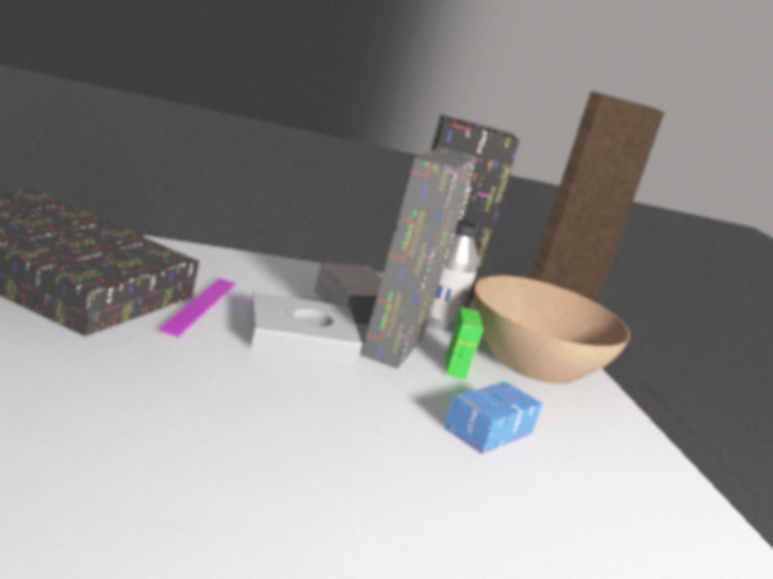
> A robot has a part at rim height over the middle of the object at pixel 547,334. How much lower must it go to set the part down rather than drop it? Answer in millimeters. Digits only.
71
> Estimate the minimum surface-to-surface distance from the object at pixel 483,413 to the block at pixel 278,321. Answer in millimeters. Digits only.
136
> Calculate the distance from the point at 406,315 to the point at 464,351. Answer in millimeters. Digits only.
81
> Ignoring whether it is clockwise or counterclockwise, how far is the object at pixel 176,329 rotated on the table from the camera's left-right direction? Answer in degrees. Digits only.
80
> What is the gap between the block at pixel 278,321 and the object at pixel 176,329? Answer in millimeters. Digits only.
36
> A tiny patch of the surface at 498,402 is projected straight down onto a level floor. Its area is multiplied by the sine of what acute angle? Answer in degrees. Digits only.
90
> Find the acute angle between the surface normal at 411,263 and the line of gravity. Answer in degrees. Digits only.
90
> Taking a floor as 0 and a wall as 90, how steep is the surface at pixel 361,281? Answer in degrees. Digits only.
0
